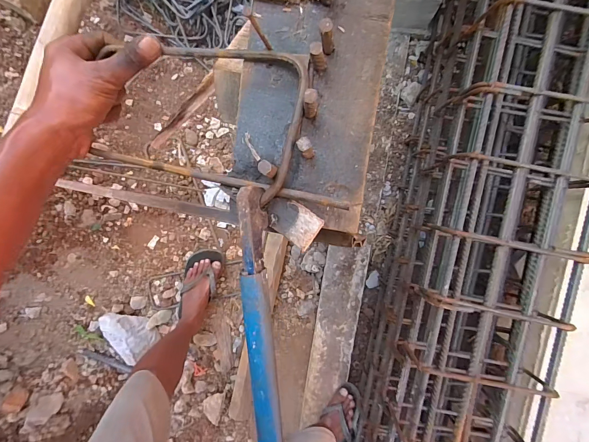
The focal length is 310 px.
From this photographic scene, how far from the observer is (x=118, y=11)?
3.221 feet

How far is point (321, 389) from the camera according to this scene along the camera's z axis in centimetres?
99.3

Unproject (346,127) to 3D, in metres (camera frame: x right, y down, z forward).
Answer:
(0.044, -0.079, 0.260)

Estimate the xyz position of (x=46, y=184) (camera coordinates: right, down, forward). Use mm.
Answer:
(-229, -33, 284)

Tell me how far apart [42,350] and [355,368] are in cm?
98.7

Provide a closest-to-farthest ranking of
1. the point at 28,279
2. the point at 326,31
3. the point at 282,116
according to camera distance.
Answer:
the point at 326,31
the point at 282,116
the point at 28,279

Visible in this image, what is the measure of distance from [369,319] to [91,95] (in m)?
0.92

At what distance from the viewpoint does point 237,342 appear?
1053 millimetres

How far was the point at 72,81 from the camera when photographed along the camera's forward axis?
291 mm

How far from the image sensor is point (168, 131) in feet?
1.54

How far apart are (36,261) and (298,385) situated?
3.008 ft

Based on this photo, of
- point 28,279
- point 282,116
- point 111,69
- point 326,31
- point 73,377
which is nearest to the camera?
point 326,31

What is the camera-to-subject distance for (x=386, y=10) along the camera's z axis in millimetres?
251

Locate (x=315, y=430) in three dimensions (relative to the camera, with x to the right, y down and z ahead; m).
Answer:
(0.039, 0.398, 0.586)

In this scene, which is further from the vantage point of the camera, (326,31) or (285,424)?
(285,424)

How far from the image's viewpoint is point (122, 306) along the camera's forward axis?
1.01 meters

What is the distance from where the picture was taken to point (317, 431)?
1.912 ft

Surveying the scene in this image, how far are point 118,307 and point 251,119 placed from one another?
38.82 inches

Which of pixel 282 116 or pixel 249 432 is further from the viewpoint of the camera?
pixel 249 432

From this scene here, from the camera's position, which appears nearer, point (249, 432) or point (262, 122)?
point (262, 122)

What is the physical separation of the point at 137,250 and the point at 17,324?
14.99 inches

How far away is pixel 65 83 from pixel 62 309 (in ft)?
3.12

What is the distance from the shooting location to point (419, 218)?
0.73 meters
